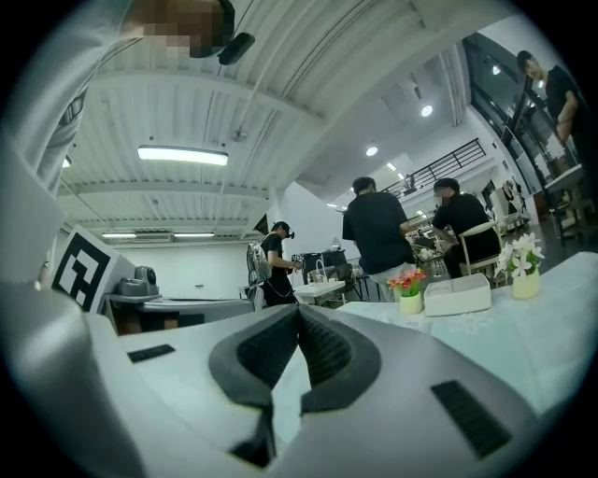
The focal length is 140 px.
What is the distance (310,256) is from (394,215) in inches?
79.86

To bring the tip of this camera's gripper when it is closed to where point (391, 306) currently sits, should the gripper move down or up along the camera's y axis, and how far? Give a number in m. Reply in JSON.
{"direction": "down", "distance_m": 0.313}

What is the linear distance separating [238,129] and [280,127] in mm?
625

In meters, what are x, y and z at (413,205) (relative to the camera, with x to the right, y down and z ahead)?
(5.168, -1.371, 5.176)

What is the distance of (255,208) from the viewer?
11.627 ft

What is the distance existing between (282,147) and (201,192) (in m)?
1.649

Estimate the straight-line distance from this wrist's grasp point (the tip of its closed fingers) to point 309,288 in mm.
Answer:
1643

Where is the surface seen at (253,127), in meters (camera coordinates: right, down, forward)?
(-0.571, -1.426, 1.527)

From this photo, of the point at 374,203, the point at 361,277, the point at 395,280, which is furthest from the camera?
the point at 361,277

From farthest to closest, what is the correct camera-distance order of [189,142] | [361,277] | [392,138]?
1. [392,138]
2. [361,277]
3. [189,142]

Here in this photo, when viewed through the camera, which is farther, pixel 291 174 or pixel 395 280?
pixel 291 174

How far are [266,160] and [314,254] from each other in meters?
1.982

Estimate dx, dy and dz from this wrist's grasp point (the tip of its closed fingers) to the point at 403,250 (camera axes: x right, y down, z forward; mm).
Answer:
(714, 42, 706)

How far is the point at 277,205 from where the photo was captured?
2.538 meters

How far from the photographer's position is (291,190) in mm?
4021

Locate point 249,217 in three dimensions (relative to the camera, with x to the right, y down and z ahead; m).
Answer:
(-1.472, -0.593, 4.134)

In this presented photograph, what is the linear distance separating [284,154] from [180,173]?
5.882 feet

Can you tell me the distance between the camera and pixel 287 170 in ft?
7.488

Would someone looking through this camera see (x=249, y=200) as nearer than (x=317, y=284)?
No

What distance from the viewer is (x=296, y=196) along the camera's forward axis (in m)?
4.055

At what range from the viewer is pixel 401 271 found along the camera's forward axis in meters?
0.809

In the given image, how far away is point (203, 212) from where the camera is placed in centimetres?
323.0

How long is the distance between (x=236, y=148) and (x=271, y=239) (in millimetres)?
1531

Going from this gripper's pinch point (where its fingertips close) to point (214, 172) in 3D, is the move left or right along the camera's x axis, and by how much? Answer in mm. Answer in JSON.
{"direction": "left", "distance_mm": 1430}

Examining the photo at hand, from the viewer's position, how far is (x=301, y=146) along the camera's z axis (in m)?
1.918

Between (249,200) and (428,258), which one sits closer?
(428,258)

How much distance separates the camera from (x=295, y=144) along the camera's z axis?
1.965 meters
